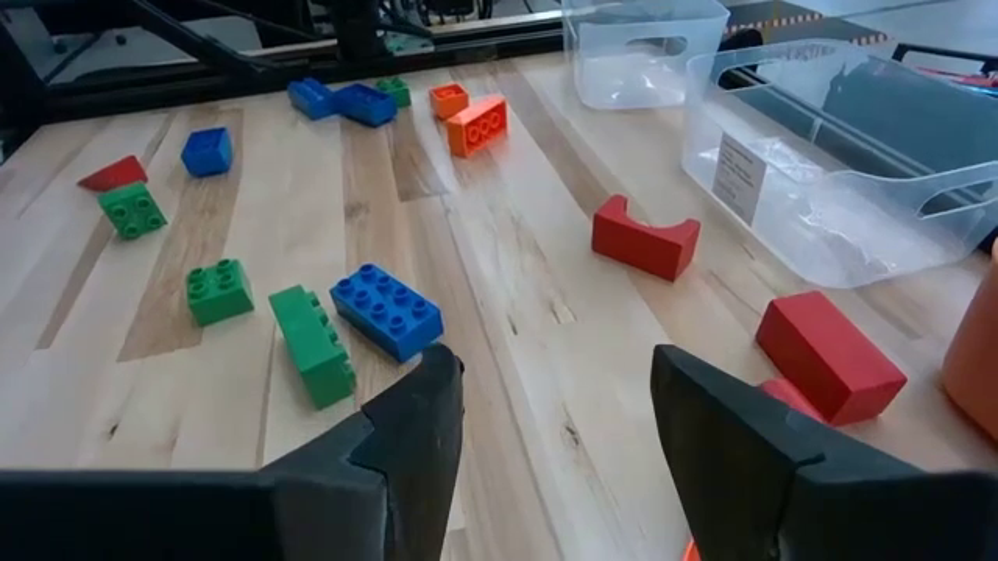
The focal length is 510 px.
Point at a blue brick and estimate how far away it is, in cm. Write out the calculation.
Position in the image: (384, 306)
Edges: (366, 337), (408, 285)
Apparent size = √((408 − 366)² + (337 − 285)²) = 67 px
Real size ≈ 3.8 cm
Depth = focal length × real size ÷ apparent size = 510 × 3.8 ÷ 67 = 28.9 cm
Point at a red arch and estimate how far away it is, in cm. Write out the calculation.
Position in the image: (646, 239)
Edges: (593, 220), (695, 254)
Apparent size = √((695 − 593)² + (254 − 220)²) = 108 px
Real size ≈ 6.7 cm
Depth = focal length × real size ÷ apparent size = 510 × 6.7 ÷ 108 = 31.6 cm
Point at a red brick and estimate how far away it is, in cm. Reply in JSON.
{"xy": [831, 357], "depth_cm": 23.3}
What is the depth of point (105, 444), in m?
0.249
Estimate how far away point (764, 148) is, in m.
0.435
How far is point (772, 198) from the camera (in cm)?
31.9
